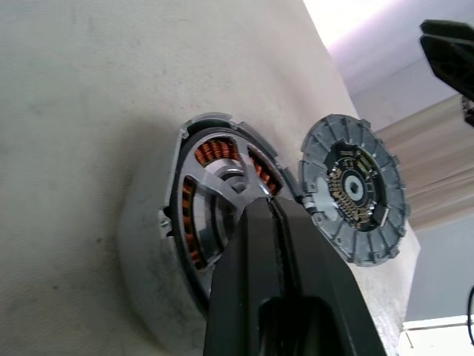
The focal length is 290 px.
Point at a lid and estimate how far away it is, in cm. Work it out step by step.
Location: (352, 185)
Endpoints: (309, 132), (398, 244)
Size in pixels = √((398 - 309)² + (244 - 132)²) = 143 px
True size ≈ 8.6 cm
Distance from the camera = focal length · true size / size in pixels = 290 · 8.6 / 143 = 17.4 cm
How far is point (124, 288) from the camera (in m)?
0.10
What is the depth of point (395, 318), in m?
0.32
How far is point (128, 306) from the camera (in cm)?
9.8
